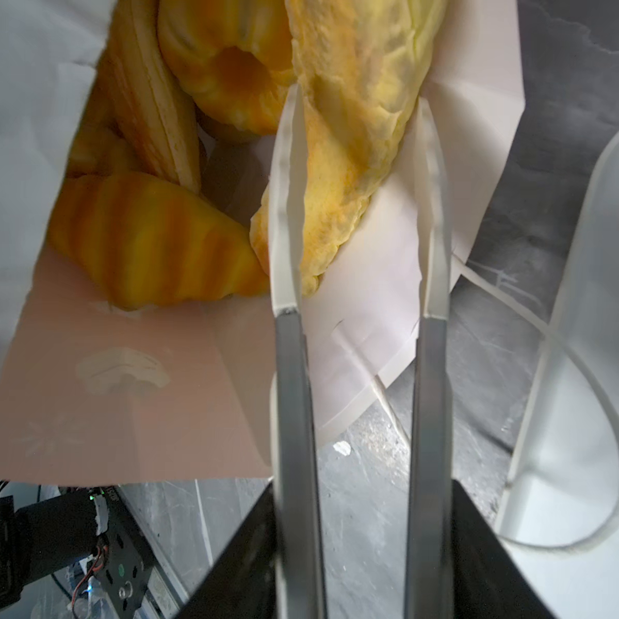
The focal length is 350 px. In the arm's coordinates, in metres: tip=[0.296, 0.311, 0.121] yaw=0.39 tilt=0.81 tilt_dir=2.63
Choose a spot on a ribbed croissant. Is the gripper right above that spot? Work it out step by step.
Ribbed croissant: at (155, 245)
Where the gripper would land: (357, 497)
Error right in the image ≈ -0.139 m
Error up in the image ≈ 0.092 m
Image right, in the arm's axes = (cos(yaw), sin(yaw)) = (cos(0.39), sin(0.39)) = (0.925, 0.380)
Image up, in the arm's axes = (-sin(yaw), cos(yaw)) = (-0.380, 0.925)
Move = error right · image right + error up · image up = -0.139 · (0.925, 0.380) + 0.092 · (-0.380, 0.925) = (-0.164, 0.032) m
Target = tip + move = (0.296, 0.311) + (-0.164, 0.032) = (0.132, 0.343) m
Distance to move = √((-0.164)² + 0.032²) = 0.167 m
Lined up (within 0.02 m)? 0.167 ≥ 0.02, so no
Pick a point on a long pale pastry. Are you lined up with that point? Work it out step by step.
Long pale pastry: at (347, 188)
Where the gripper would land: (357, 497)
Error right in the image ≈ -0.028 m
Error up in the image ≈ 0.105 m
Image right, in the arm's axes = (cos(yaw), sin(yaw)) = (cos(0.39), sin(0.39)) = (0.925, 0.380)
Image up, in the arm's axes = (-sin(yaw), cos(yaw)) = (-0.380, 0.925)
Move = error right · image right + error up · image up = -0.028 · (0.925, 0.380) + 0.105 · (-0.380, 0.925) = (-0.066, 0.086) m
Target = tip + move = (0.296, 0.311) + (-0.066, 0.086) = (0.230, 0.397) m
Distance to move = √((-0.066)² + 0.086²) = 0.108 m
Lined up (within 0.02 m)? 0.108 ≥ 0.02, so no
